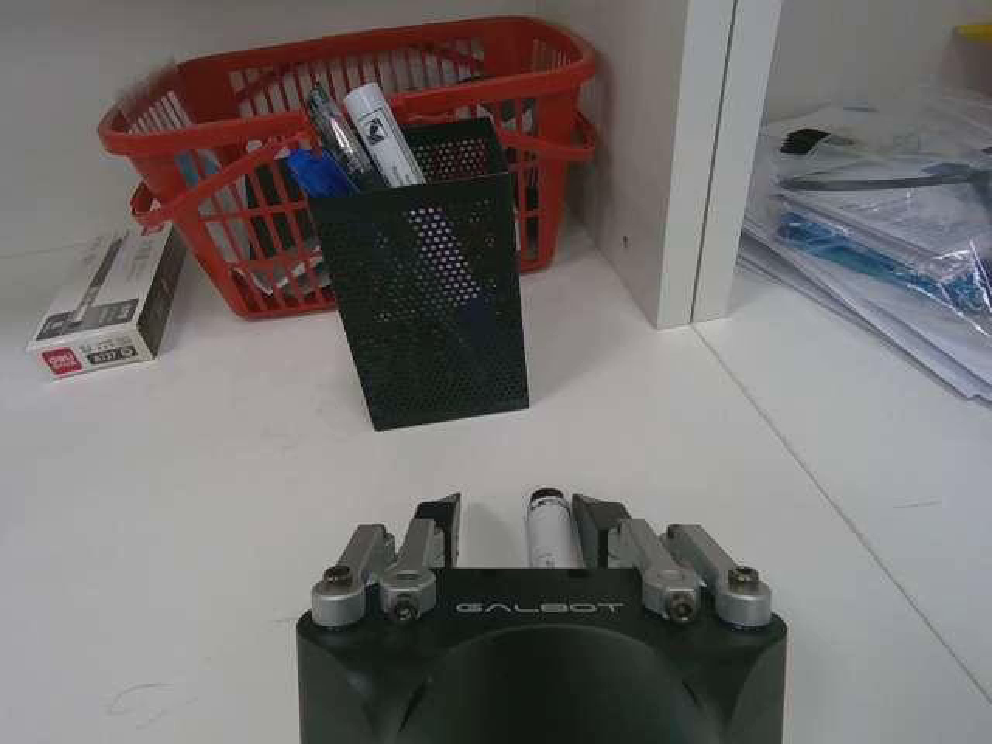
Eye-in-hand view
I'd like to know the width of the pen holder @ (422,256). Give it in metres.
0.069 metres
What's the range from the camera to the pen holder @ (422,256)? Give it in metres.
0.225 metres
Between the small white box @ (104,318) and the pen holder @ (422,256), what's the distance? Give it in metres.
0.218 metres
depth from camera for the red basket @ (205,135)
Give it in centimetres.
26.9 centimetres
